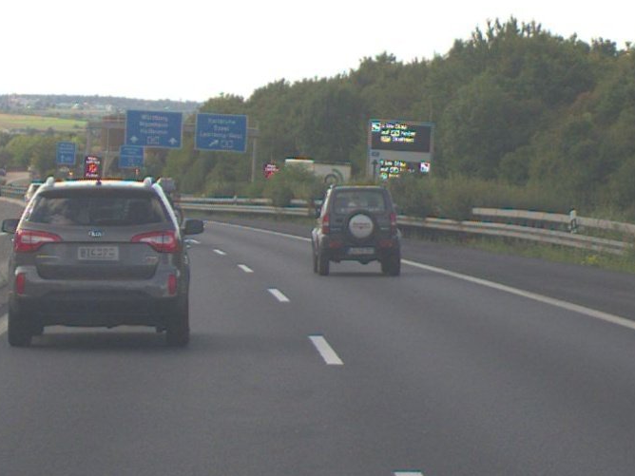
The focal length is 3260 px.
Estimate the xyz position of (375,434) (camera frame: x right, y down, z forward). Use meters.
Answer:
(0.38, 1.26, 20.95)

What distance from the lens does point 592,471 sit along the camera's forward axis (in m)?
18.0

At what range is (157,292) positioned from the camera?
3122cm

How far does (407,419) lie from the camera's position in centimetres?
2262

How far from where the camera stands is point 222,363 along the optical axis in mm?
29236

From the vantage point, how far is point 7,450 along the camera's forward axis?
19.3m

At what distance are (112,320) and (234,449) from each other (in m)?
12.3

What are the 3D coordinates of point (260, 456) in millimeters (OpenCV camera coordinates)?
(-337, 1286, 19286)

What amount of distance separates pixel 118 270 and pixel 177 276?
0.58 metres

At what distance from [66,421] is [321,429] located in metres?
1.85

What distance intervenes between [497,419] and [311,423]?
1.30 metres

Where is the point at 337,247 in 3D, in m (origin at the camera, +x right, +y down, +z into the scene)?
(0.39, 0.17, 61.30)

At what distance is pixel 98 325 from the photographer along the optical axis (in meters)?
31.7

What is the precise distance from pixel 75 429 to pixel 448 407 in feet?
11.4

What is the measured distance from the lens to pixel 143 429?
21.3m

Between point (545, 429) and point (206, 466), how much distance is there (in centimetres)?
378

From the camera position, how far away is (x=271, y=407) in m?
23.6

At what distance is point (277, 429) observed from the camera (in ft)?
70.3
